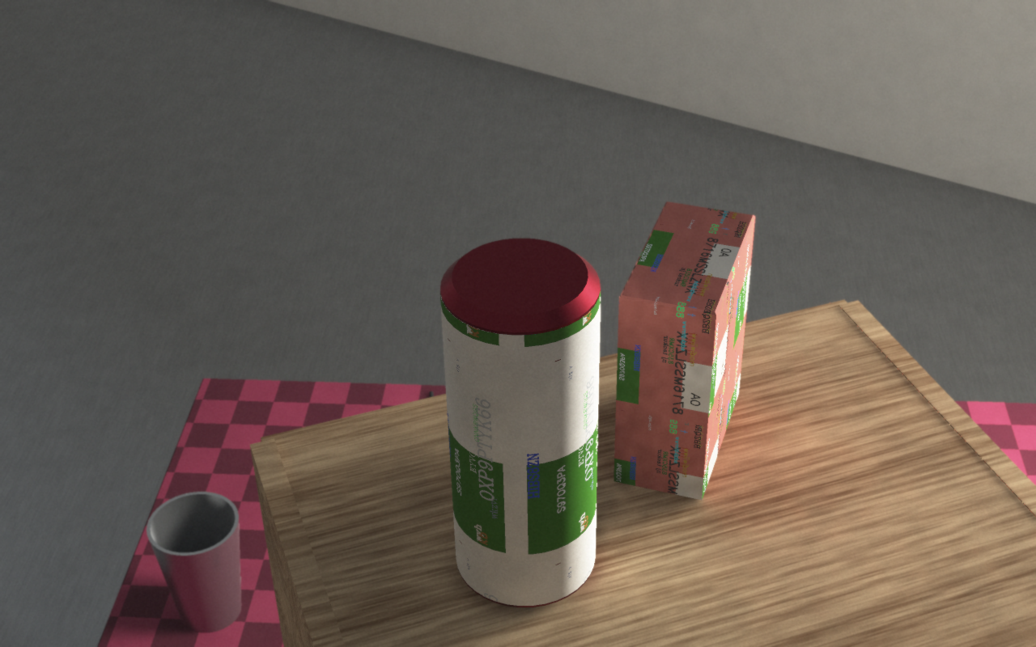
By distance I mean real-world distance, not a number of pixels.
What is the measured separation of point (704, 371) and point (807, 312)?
0.16m

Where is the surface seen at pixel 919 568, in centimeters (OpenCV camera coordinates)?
(15.3, 9.3, 55.1)

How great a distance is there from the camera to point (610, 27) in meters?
3.87

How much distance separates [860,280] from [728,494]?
2.73m

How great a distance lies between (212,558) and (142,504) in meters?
1.56

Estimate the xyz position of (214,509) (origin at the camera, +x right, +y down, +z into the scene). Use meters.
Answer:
(-0.260, 0.159, 1.238)

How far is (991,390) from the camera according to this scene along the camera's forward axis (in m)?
2.90

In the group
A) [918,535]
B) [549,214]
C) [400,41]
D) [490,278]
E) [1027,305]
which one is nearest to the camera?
[490,278]

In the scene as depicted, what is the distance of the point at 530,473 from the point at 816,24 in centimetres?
322.6

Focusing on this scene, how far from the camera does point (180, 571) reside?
1189 mm

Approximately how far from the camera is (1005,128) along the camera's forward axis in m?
3.41

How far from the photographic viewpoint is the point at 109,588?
2.51 m

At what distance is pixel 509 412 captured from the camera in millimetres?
478

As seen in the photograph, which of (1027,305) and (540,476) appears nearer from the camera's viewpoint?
(540,476)

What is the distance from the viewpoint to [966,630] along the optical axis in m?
0.53

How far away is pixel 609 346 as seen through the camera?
3043 mm

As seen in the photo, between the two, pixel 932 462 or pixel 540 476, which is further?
pixel 932 462
